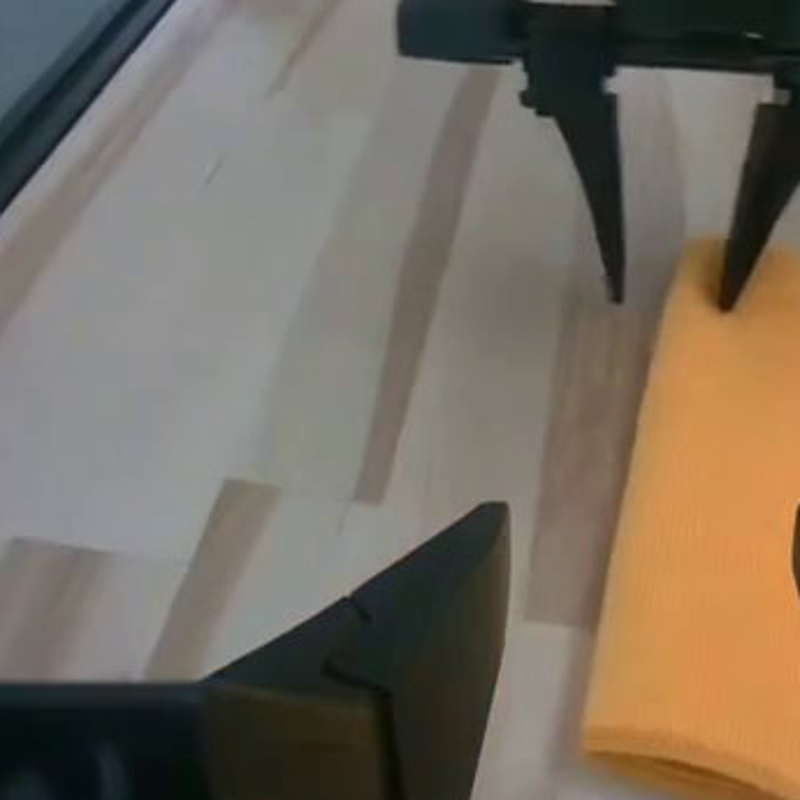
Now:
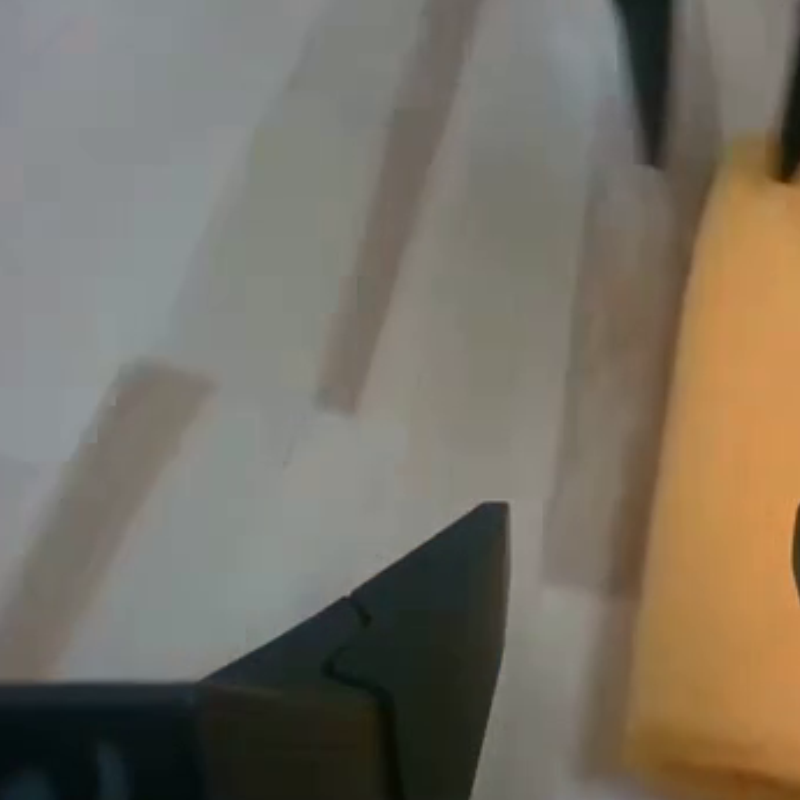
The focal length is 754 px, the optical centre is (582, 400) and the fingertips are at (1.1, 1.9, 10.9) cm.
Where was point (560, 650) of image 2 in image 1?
[539, 670]
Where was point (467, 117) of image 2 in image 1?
[466, 251]
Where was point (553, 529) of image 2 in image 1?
[535, 568]
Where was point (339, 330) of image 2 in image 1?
[369, 440]
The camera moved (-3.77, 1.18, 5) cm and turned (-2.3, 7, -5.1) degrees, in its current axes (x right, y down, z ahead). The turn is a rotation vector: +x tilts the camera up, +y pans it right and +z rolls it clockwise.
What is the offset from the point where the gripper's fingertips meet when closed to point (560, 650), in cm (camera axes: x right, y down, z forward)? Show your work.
In image 1: (539, 670)
Lens distortion: small
With the camera's turn undone = (539, 670) rotated by (2.3, -7, 5.1) degrees = (424, 631)
Disparity in x = 424 - 560 = -136 px
Pixels from centre = 424 - 582 = -158 px
Depth = (focal length * move right - pixels from centre * move ahead) / disparity = (754 * (-3.77) - (-158) * 5) / (-136) = (-2842.58 - (-790)) / (-136) = -2052.58 / (-136) = 15.1 cm
Right of the camera = (x - centre x) * depth / focal length = (560 - 582) * 15.1 / 754 = -0.4 cm
Down from the camera = (y - centre y) * depth / focal length = (650 - 400) * 15.1 / 754 = 5.0 cm
Offset = (right, down, depth) - fingertips = (-0.4, 5.0, 15.1) - (1.1, 1.9, 10.9) = (-1.5, 3.1, 4.2) cm
Between the fingers? no
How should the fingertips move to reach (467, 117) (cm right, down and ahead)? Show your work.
In image 1: (466, 251)
Lens distortion: small
With the camera's turn undone = (466, 251) rotated by (2.3, -7, 5.1) degrees = (384, 201)
Disparity in y = 201 - 117 = 84 px
Pixels from centre = 201 - 400 = -199 px
Depth = (focal length * move down - pixels from centre * move ahead) / disparity = (754 * 1.18 - (-199) * 5) / 84 = (889.72 - (-995)) / 84 = 1884.72 / 84 = 22.4 cm
Right of the camera = (x - centre x) * depth / focal length = (467 - 582) * 22.4 / 754 = -3.4 cm
Down from the camera = (y - centre y) * depth / focal length = (117 - 400) * 22.4 / 754 = -8.4 cm
Offset = (right, down, depth) - fingertips = (-3.4, -8.4, 22.4) - (1.1, 1.9, 10.9) = (-4.5, -10.3, 11.5) cm
Between the fingers? no
